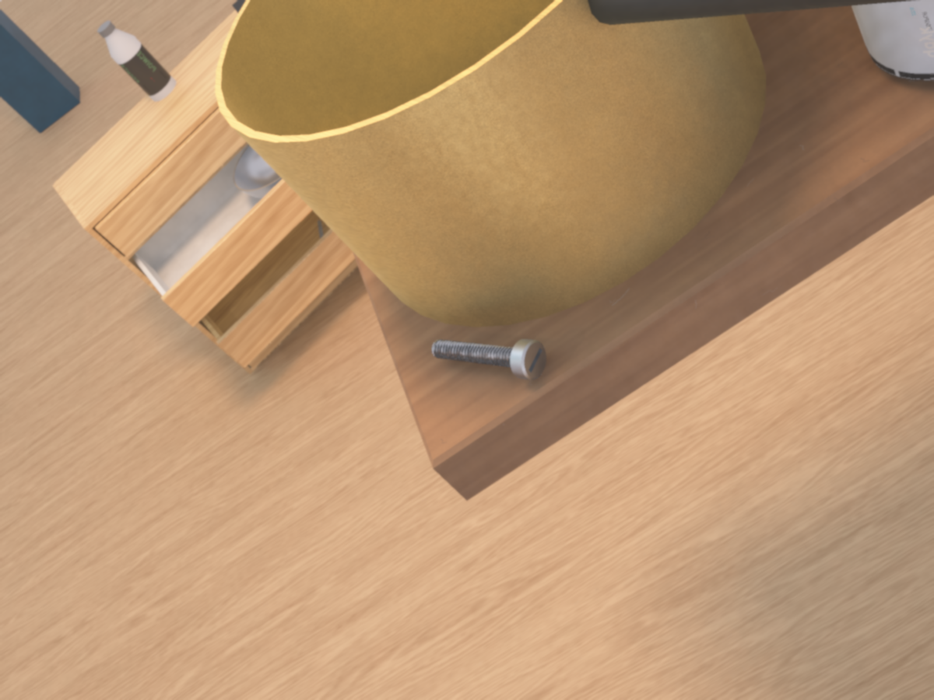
- Tell me the distance from the viewpoint to the bolt at (516, 358). Measure in cm.
- Roughly 41.6 cm from the viewpoint.
- What distance separates pixel (45, 503) from the camera (cm)?
- Maybe 231.1 cm.
- Along the viewing direction, how far away is pixel (556, 12) (cm)?
- I'd estimate 35.3 cm.
- depth from camera for pixel (763, 64)
Measure in cm.
- It's 46.3 cm away.
- What is the depth value of pixel (746, 61) (cm)?
- Approximately 43.3 cm.
